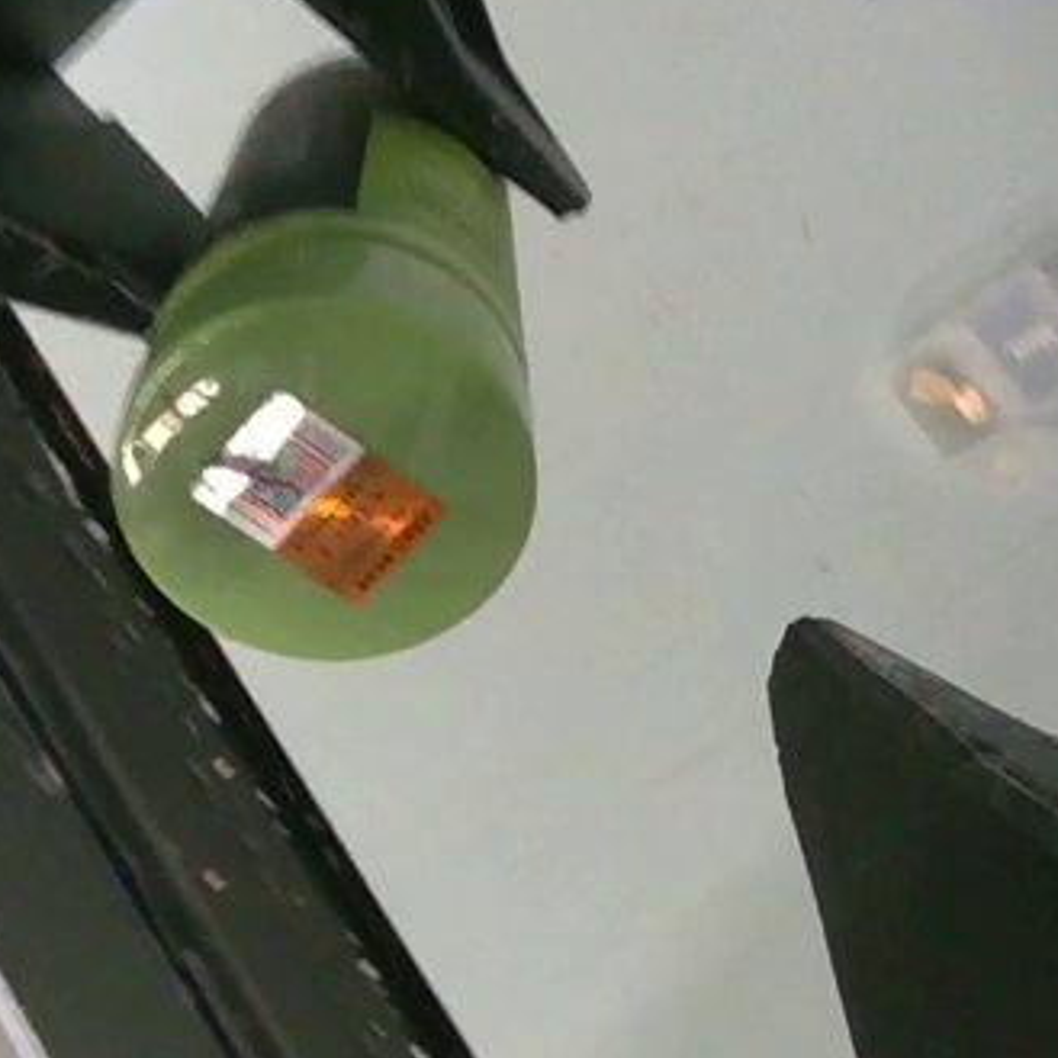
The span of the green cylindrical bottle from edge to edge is 4.5 cm.
